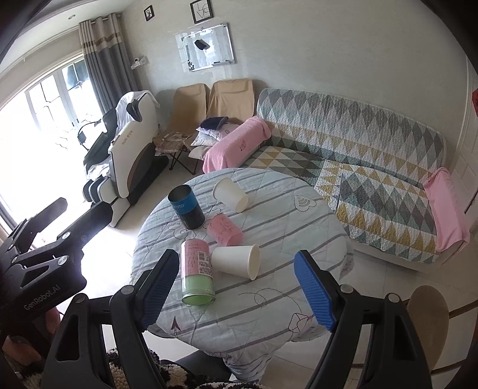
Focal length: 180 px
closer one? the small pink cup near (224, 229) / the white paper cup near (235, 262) white paper cup
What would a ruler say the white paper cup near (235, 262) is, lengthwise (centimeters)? 10.0
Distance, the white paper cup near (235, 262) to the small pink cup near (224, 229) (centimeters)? 8.6
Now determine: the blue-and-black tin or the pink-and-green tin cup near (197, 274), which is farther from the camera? blue-and-black tin
